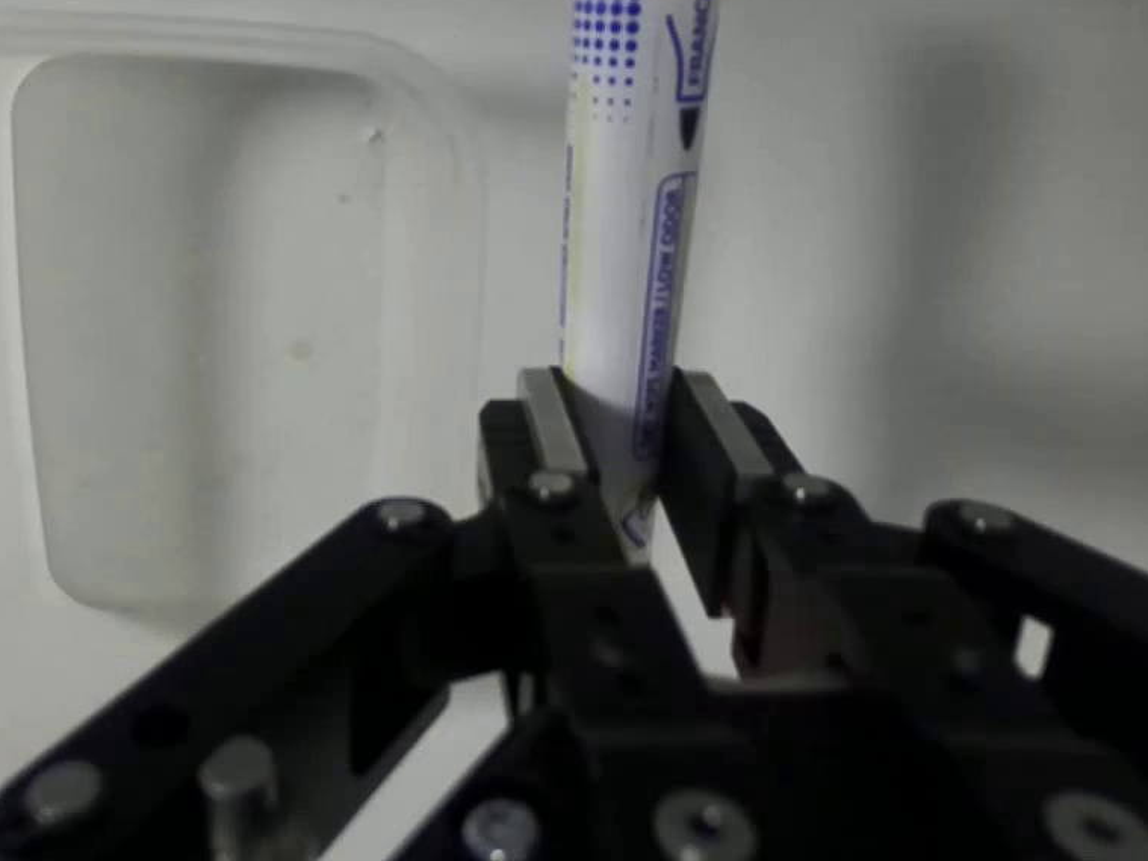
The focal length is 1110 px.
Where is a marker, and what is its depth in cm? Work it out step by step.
Location: (646, 167)
Edges: (565, 226), (686, 240)
Span in the image = √((686 - 565)² + (240 - 226)²) = 122 px
Physical span ≈ 1.7 cm
Distance from the camera = focal length · physical span / span in the image = 1110 · 1.7 / 122 = 15.5 cm
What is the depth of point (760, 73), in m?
0.256
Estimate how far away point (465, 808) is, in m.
0.089
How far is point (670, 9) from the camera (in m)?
0.144
